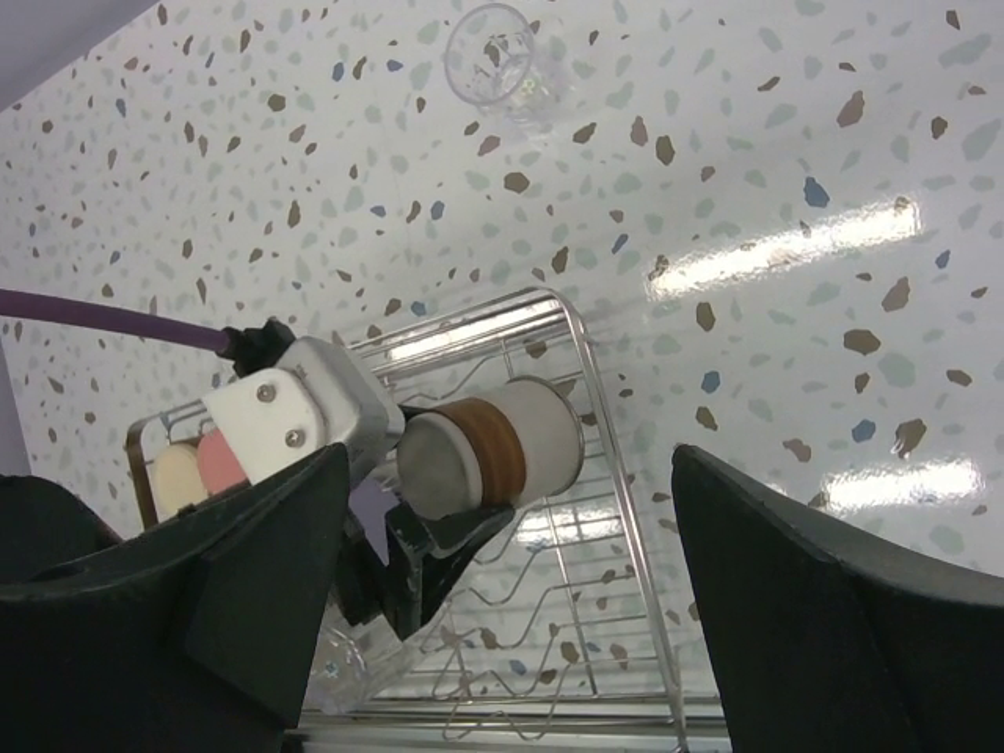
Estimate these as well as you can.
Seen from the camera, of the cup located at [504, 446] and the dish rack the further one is the dish rack.
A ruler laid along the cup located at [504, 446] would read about 11 centimetres.
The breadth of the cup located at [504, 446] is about 6 centimetres.
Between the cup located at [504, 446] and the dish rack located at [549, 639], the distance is 25 centimetres.
